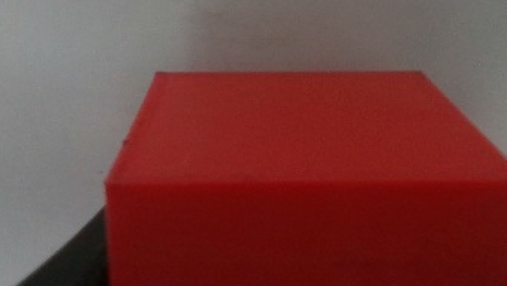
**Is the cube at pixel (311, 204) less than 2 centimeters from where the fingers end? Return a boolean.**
false

